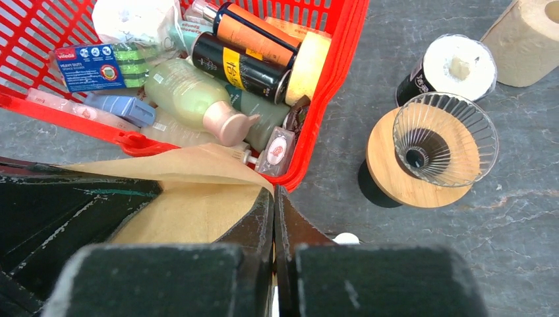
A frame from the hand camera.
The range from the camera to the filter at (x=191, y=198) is 17.0 centimetres.
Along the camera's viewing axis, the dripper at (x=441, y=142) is 31.6 centimetres out.
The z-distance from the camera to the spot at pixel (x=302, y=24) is 45.0 centimetres.
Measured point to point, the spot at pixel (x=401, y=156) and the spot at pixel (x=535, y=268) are 30.3 centimetres apart.
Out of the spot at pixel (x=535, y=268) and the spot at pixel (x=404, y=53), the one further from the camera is the spot at pixel (x=404, y=53).
